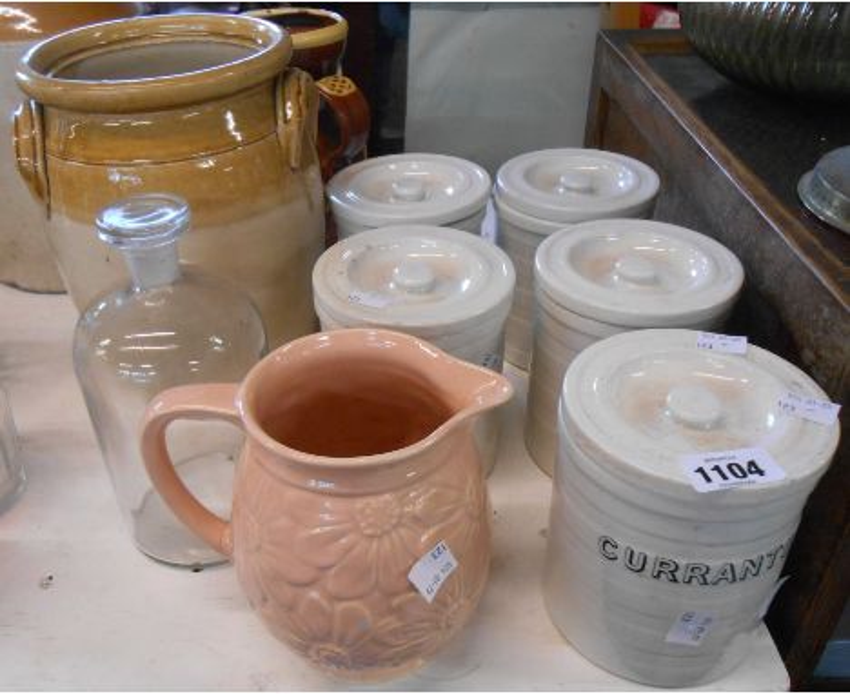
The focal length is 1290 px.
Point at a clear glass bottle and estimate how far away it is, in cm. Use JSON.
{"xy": [155, 362], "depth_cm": 78.7}
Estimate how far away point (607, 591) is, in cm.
66.7
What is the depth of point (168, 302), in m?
0.772
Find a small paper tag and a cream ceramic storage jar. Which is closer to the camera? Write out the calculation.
Small paper tag: pixel (731, 469), depth ≈ 61.2 cm
Cream ceramic storage jar: pixel (616, 300), depth ≈ 73.5 cm
Depths: 61.2 < 73.5
Answer: small paper tag
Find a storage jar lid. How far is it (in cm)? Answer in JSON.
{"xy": [689, 406], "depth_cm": 64.9}
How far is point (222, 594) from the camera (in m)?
0.736
